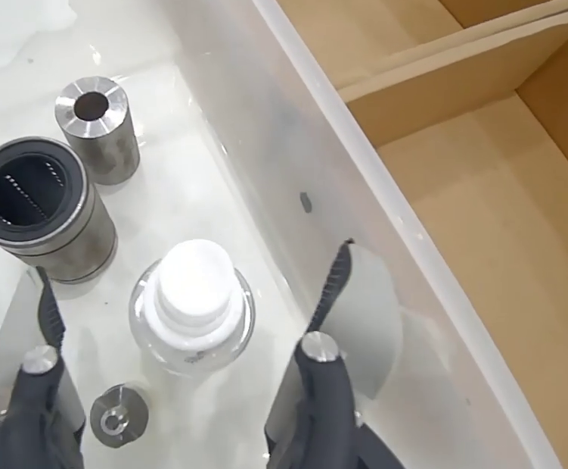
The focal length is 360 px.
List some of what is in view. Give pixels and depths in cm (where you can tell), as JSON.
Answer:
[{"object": "bearing", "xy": [43, 211]}, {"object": "sleeve", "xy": [98, 131], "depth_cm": 16.8}]

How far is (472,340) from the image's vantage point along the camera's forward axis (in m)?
0.12

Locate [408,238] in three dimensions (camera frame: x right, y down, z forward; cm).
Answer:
(3.9, 0.2, 13.0)

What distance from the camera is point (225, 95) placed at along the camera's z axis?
212mm

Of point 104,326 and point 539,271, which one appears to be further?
point 539,271

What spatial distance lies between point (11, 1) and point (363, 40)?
0.23m

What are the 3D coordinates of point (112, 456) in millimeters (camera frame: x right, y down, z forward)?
(-87, 116, 163)

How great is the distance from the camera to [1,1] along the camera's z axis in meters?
0.16

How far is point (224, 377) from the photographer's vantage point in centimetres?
19.1

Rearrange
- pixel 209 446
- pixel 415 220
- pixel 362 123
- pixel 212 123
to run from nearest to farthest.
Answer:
pixel 415 220
pixel 209 446
pixel 362 123
pixel 212 123

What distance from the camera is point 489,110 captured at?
29.2 centimetres

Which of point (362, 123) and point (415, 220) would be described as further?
point (362, 123)

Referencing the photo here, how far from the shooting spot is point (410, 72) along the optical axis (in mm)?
198

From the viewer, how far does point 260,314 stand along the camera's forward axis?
20.7 cm

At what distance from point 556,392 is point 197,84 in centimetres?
28.7

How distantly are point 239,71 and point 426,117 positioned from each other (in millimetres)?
130

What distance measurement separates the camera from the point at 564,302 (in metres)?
0.25

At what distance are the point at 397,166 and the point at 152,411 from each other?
0.21 metres
